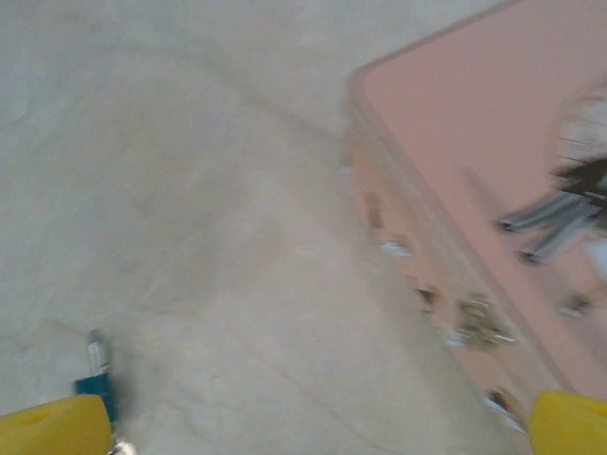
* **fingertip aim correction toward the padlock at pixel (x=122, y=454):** 0.100 m to the left, 0.115 m down
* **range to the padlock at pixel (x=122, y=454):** 0.216 m
